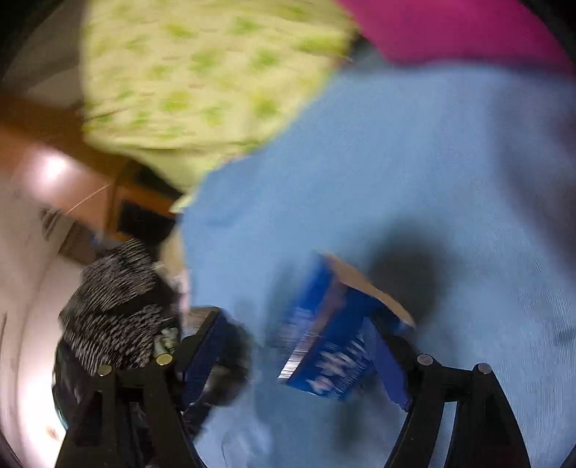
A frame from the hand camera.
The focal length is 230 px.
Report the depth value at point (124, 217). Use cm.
89.2
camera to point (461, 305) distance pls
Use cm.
10.6
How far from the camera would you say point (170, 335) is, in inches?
21.3
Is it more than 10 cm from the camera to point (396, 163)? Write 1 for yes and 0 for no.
1
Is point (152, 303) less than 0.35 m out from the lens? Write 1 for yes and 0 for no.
0
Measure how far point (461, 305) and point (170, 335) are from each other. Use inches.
26.4
